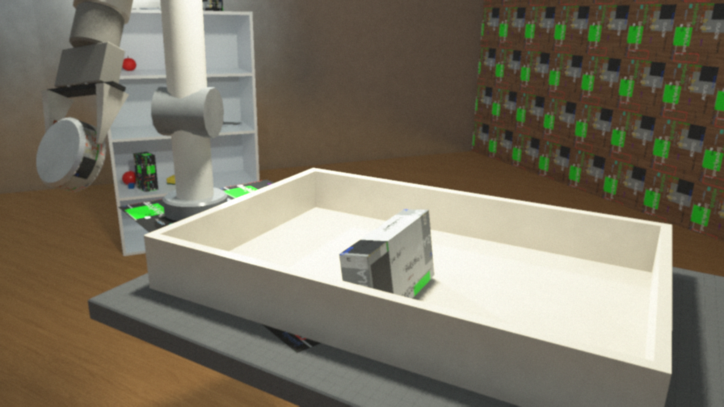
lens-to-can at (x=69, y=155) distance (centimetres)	63.9
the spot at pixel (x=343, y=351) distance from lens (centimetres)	60.4
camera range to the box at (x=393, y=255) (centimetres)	65.2
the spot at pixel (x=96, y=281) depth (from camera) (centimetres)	223.8
